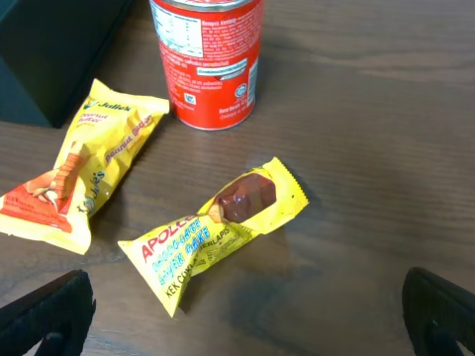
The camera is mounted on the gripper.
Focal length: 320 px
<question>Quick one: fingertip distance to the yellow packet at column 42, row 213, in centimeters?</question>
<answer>13.7</answer>
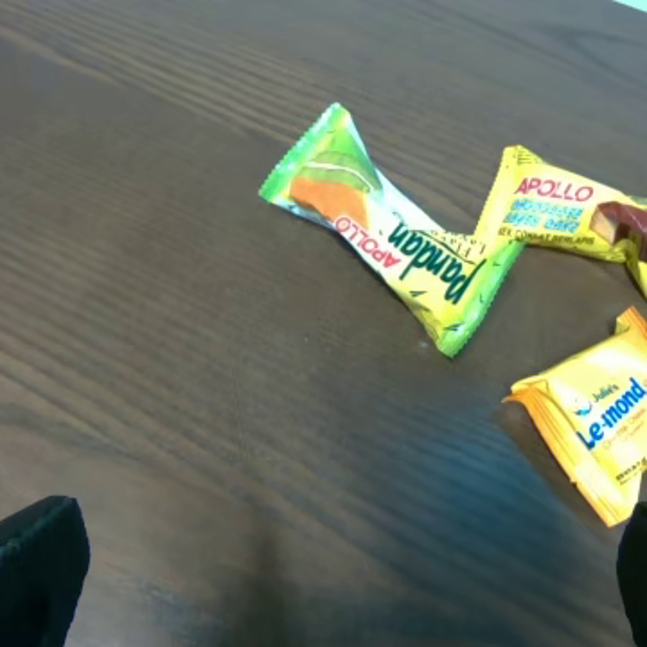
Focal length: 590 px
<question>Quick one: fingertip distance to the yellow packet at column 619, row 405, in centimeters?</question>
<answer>16.0</answer>
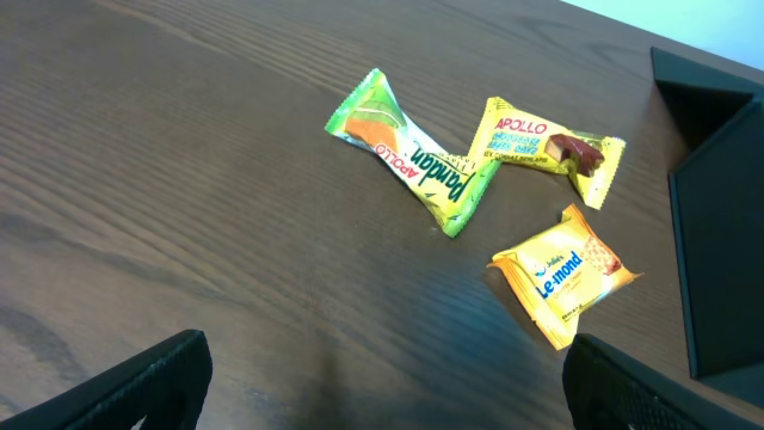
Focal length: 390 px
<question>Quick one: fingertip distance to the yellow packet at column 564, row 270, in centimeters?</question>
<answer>16.0</answer>
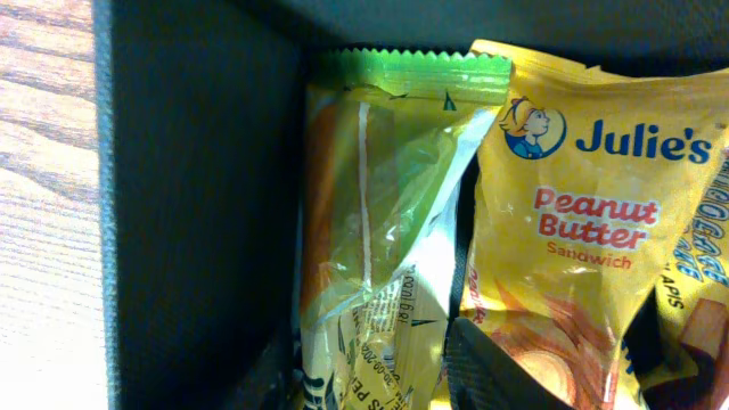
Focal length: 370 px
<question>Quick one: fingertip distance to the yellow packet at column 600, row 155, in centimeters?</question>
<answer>6.9</answer>
